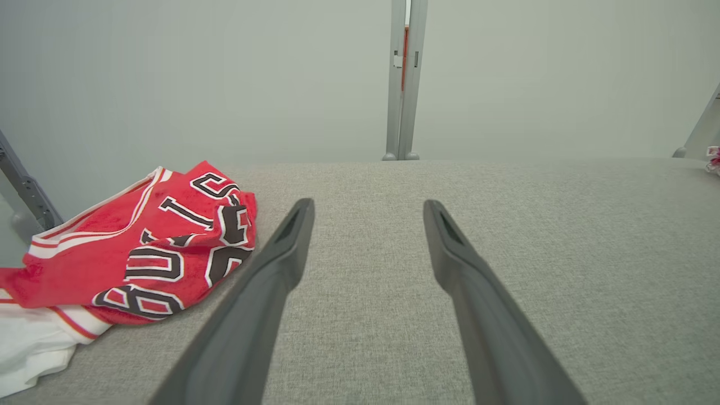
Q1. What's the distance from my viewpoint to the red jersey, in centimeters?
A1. 19.7

